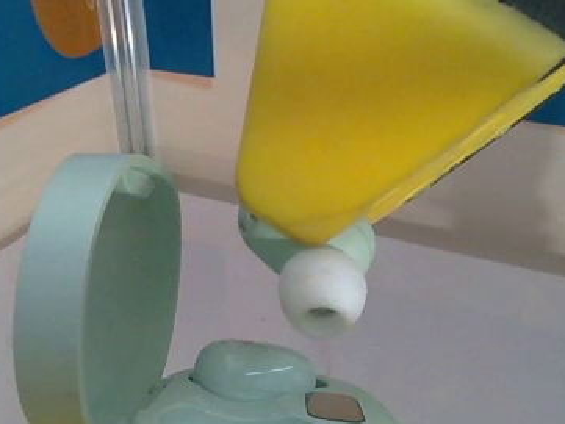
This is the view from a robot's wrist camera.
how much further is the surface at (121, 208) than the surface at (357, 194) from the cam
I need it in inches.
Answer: ~0.9 inches
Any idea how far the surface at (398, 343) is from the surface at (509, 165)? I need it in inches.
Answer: ~10.1 inches
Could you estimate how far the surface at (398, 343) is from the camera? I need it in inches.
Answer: ~20.6 inches
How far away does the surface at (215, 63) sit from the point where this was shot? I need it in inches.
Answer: ~30.3 inches
